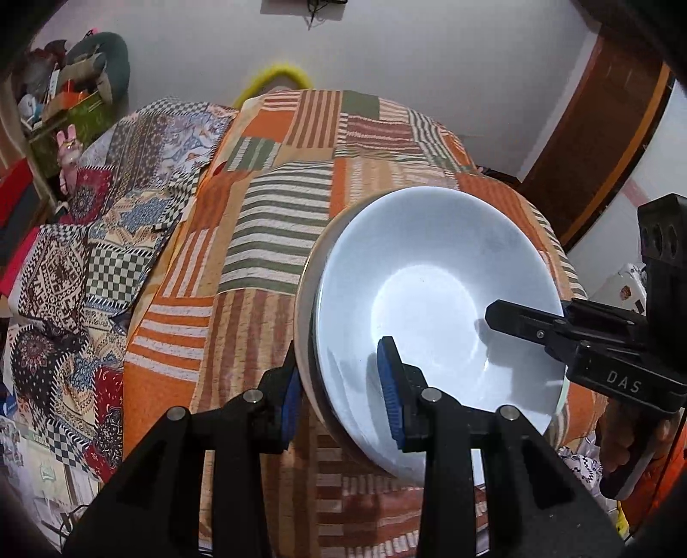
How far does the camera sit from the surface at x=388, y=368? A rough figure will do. 0.09 m or so.
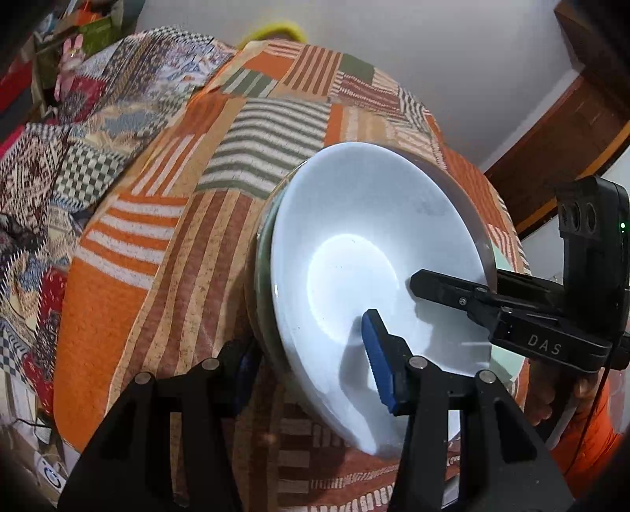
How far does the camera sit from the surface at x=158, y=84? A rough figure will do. 0.43 m or so.
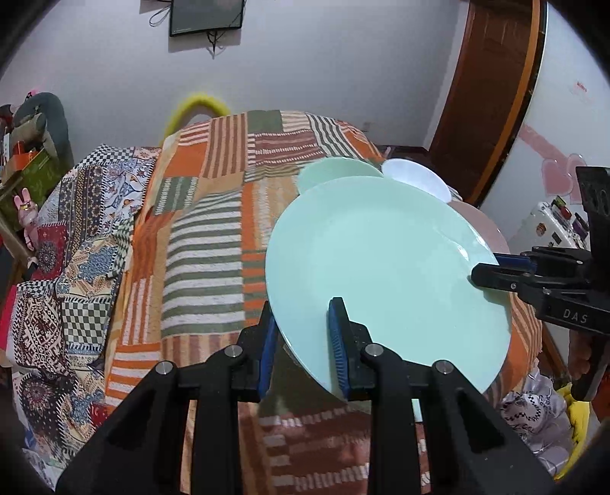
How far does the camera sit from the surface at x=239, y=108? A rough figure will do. 1.25 m or so.
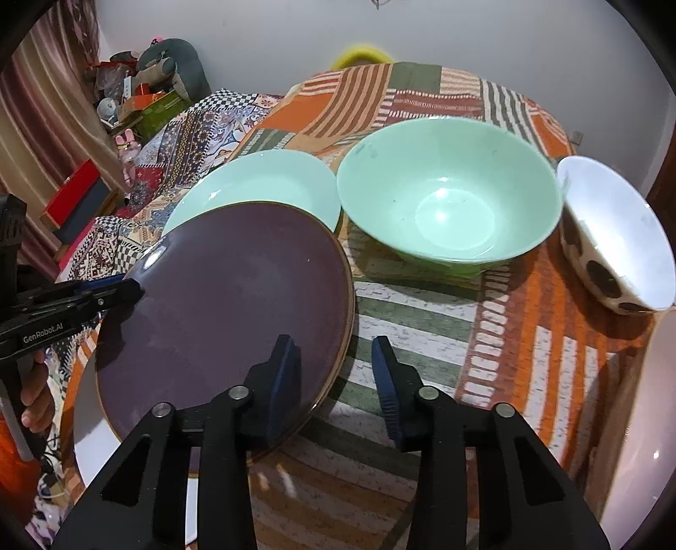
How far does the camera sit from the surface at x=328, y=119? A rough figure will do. 0.45 m or so.
